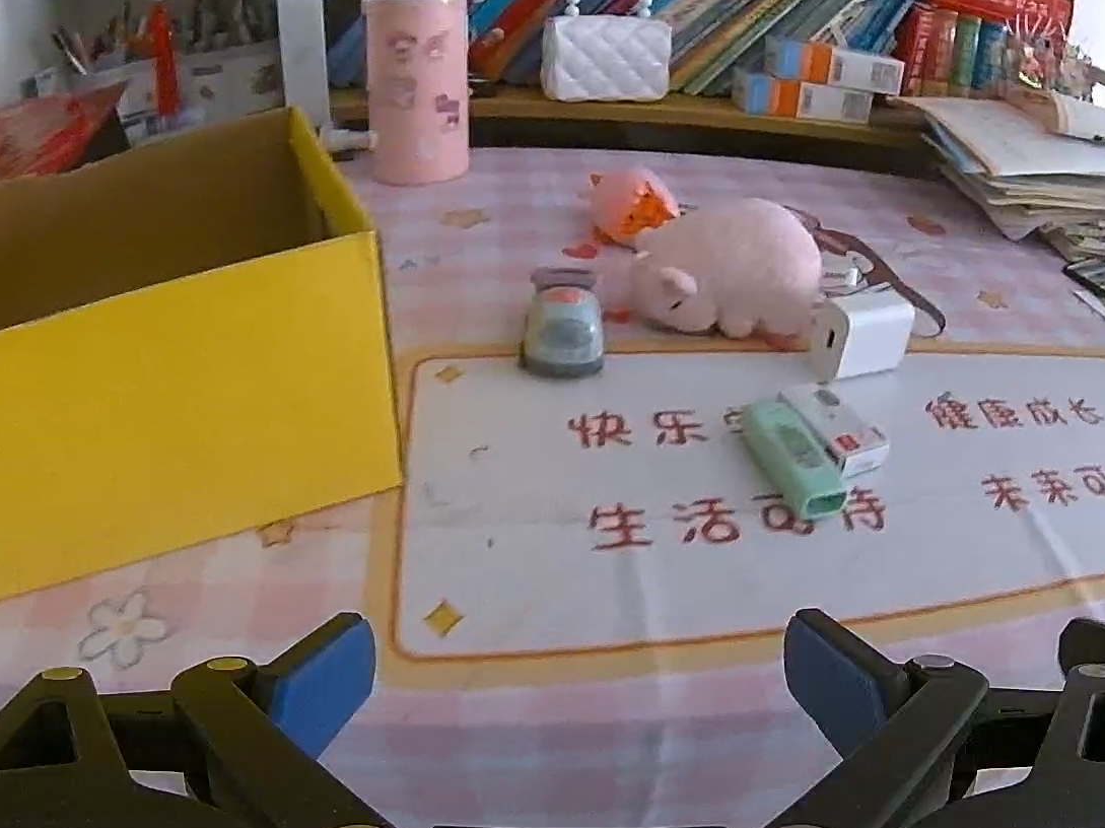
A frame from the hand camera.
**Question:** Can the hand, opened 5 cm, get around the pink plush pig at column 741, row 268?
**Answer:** no

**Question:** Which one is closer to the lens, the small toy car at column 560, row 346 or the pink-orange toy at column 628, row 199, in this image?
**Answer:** the small toy car

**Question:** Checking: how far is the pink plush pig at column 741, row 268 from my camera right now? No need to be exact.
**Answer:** approximately 40 cm

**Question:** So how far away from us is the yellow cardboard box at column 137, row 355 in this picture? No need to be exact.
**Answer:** approximately 23 cm

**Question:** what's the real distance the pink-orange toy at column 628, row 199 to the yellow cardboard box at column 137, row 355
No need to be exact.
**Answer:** approximately 35 cm

